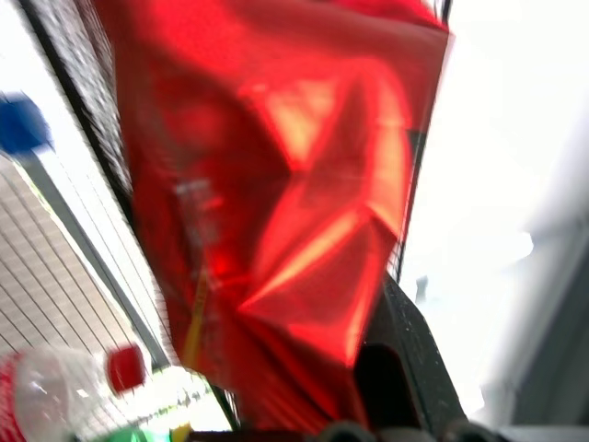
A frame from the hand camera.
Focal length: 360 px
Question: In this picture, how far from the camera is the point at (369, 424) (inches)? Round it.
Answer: approximately 3 inches

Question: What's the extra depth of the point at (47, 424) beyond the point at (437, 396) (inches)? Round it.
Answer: approximately 6 inches

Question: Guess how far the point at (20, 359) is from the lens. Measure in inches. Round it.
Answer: approximately 9 inches

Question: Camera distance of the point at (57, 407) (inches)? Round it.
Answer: approximately 9 inches

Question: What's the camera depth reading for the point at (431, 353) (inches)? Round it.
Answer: approximately 3 inches

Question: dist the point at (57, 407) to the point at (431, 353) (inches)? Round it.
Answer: approximately 10 inches

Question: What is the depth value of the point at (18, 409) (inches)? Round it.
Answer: approximately 8 inches

